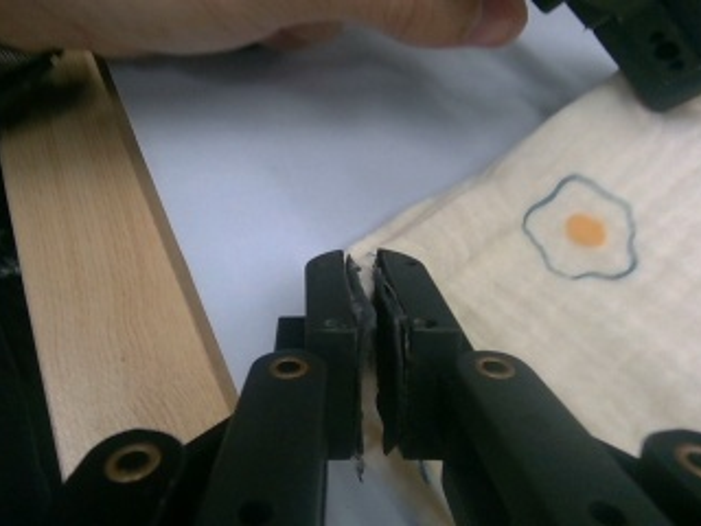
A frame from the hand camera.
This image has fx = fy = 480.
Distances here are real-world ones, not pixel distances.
<question>Estimate the distance that separates the spot at column 161, row 165 and the spot at column 255, row 33.</question>
<answer>approx. 1.9 inches</answer>
<question>Let me know the depth of the spot at column 161, row 165.</question>
<answer>approx. 5.7 inches</answer>
<question>the spot at column 575, row 77 further from lens than the spot at column 371, row 303
Reply YES or NO.</question>
<answer>YES</answer>
<question>distance from camera to the spot at column 95, row 264?</question>
<answer>approx. 5.7 inches</answer>
<question>What distance separates the spot at column 79, row 246 from the spot at column 371, row 303?</question>
<answer>approx. 4.1 inches</answer>
<question>camera to the spot at column 79, row 246 distance pls</question>
<answer>approx. 5.8 inches</answer>
